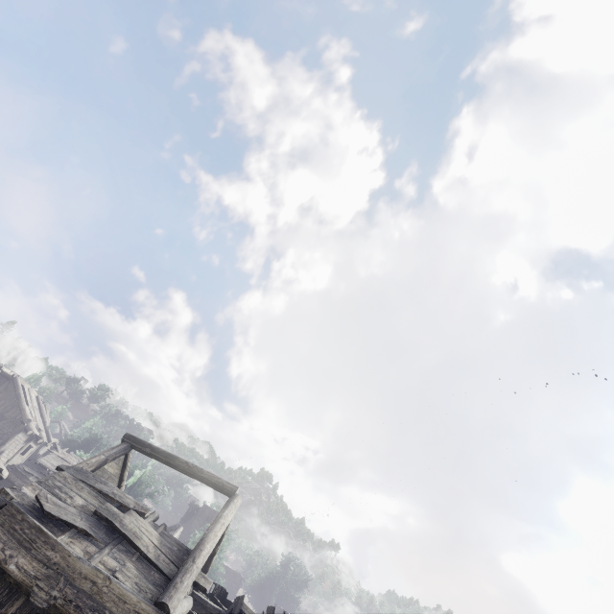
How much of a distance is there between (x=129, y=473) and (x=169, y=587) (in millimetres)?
40921

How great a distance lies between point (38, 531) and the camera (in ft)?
22.1

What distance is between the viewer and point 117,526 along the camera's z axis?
773cm

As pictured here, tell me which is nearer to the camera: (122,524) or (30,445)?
(122,524)

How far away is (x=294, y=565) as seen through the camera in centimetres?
6028

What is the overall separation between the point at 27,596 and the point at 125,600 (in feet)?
6.08

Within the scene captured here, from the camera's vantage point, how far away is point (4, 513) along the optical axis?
6.83m

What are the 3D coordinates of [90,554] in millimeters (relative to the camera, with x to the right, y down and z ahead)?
(-4861, 5573, 6898)

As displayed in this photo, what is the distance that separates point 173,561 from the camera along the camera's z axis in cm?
783

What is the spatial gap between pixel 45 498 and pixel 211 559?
757 centimetres

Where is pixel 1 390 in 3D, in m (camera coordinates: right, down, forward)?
(-29.95, 8.23, 30.09)

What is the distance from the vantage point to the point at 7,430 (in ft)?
92.3

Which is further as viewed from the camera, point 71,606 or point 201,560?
point 201,560

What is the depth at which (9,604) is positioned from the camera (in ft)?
19.7

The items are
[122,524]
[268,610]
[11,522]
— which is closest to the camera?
[11,522]

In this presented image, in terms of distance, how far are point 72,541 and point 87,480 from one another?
2208mm

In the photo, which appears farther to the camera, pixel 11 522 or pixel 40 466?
pixel 40 466

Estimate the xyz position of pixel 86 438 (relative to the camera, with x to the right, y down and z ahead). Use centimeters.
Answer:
(-3075, 1842, 4288)

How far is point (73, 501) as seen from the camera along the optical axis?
803cm

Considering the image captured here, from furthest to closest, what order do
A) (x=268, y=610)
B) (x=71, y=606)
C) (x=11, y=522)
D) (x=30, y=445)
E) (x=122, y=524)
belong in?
(x=30, y=445) > (x=268, y=610) > (x=122, y=524) > (x=11, y=522) > (x=71, y=606)

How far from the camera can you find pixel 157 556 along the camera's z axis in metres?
7.65

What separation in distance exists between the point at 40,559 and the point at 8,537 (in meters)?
0.88

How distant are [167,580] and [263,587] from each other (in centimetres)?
5551
